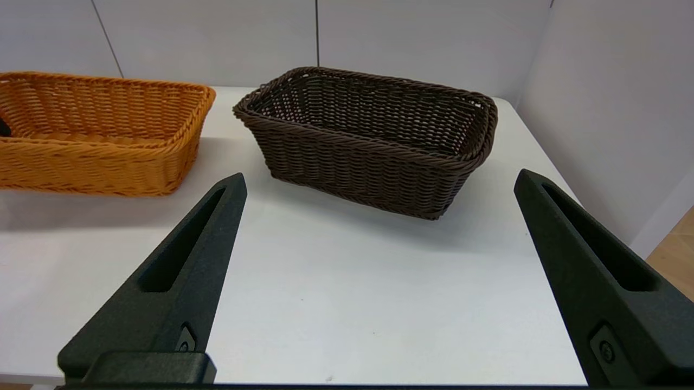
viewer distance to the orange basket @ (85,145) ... 34 cm
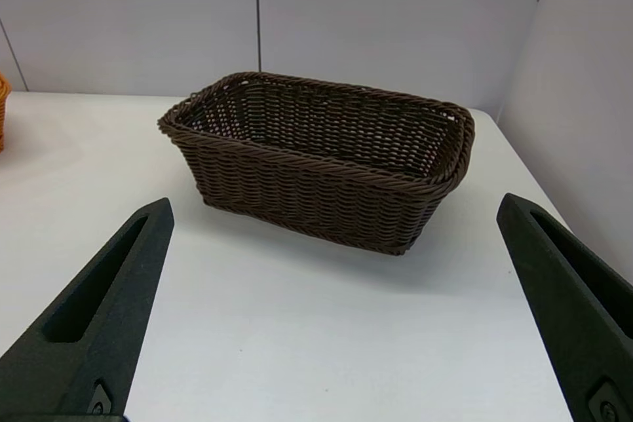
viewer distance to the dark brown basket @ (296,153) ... 35 cm
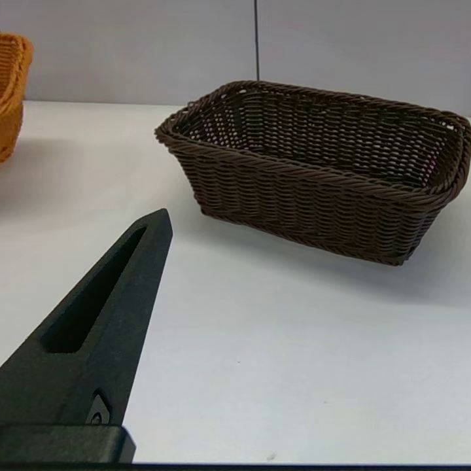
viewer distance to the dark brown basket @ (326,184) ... 34 cm
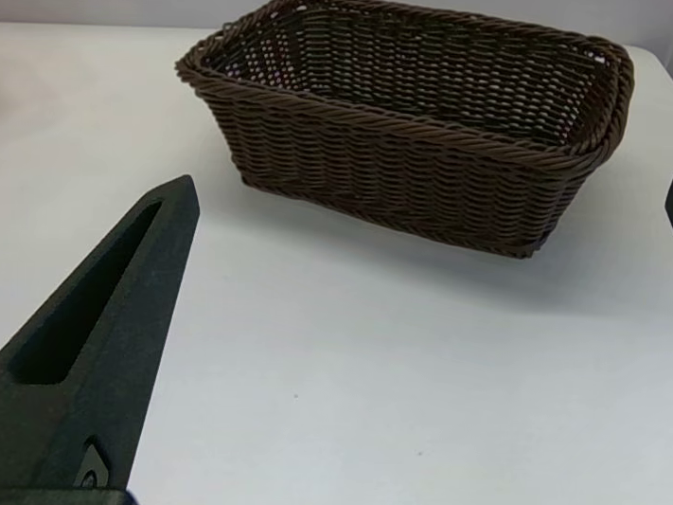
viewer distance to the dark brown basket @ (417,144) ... 34 cm
